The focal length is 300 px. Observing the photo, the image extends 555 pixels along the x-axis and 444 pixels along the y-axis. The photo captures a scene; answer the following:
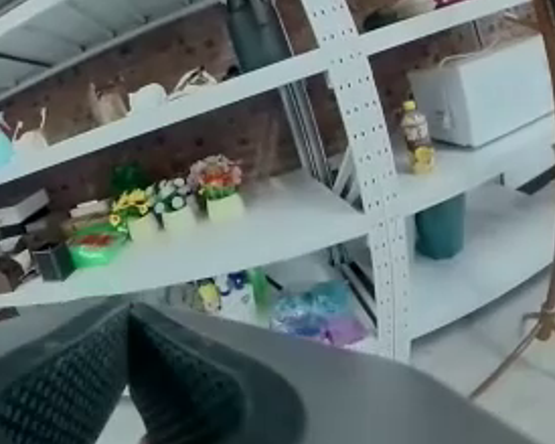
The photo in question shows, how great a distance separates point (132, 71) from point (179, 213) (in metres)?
0.729

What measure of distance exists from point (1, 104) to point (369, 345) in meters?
1.930

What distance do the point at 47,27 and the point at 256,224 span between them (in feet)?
3.122

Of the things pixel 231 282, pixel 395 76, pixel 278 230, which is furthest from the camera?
pixel 395 76

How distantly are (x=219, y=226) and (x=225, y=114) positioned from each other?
1.884 ft

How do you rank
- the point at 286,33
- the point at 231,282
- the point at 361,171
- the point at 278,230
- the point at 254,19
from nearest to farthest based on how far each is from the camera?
the point at 254,19
the point at 361,171
the point at 278,230
the point at 231,282
the point at 286,33

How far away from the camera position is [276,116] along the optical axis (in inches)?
54.53

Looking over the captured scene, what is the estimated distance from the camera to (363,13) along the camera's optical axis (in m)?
1.305

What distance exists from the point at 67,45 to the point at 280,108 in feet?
3.206

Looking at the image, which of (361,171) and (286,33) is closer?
(361,171)

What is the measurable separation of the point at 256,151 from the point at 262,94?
0.847ft

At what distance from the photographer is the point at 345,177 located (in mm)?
1007

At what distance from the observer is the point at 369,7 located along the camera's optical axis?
1.302 meters

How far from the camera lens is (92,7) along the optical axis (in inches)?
27.07

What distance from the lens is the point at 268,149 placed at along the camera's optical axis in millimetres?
1430

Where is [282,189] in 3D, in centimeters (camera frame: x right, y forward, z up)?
(2.1, 122.5, 12.1)

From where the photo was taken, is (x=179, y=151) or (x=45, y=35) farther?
(x=179, y=151)

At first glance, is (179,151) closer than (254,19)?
No

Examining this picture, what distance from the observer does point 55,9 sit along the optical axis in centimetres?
58.1

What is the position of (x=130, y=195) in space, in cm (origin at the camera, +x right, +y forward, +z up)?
(-51.0, 101.4, 8.2)

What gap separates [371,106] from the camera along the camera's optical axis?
775 mm

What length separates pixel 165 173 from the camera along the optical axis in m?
1.369

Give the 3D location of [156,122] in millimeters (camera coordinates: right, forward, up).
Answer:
(-278, 678, 237)
